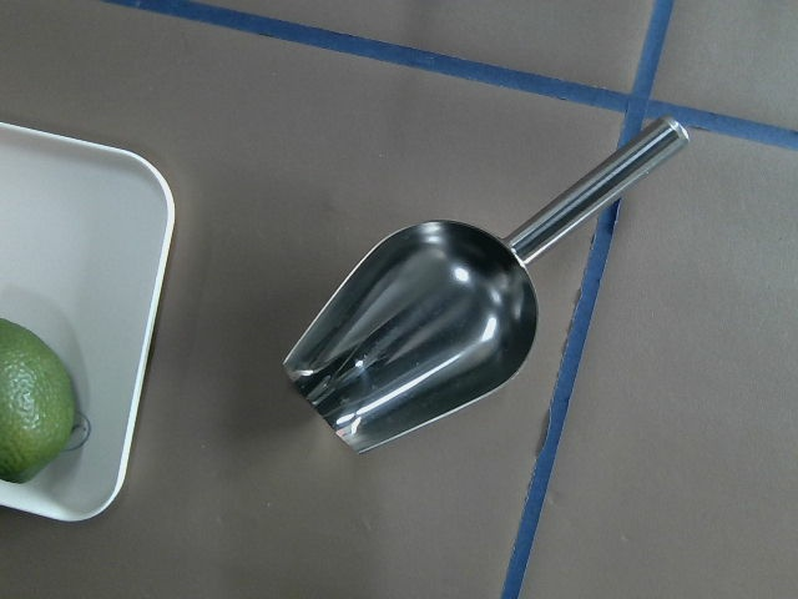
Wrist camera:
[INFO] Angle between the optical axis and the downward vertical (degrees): 6°
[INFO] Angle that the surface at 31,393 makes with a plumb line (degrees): 29°
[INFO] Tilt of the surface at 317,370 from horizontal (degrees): 13°
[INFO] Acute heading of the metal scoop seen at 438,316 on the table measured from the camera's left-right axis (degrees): 39°
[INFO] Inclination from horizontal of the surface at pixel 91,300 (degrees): 0°
